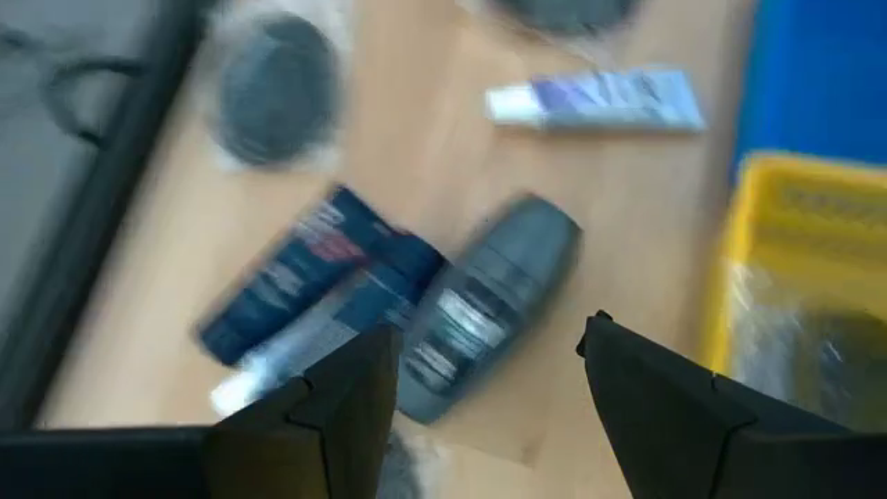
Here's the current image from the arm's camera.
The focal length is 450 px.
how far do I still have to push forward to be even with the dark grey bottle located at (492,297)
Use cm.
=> approximately 6.5 centimetres
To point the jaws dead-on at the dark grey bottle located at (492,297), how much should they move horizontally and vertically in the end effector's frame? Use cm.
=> 0.8 centimetres to the right, 2.2 centimetres down
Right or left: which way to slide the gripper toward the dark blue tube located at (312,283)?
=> left
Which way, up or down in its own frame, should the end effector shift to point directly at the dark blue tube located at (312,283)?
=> down
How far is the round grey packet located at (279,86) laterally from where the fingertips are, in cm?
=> 10.7 centimetres to the left
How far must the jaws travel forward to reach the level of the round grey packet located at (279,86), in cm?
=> approximately 17.6 centimetres
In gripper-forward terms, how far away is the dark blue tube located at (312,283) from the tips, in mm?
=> approximately 103 millimetres
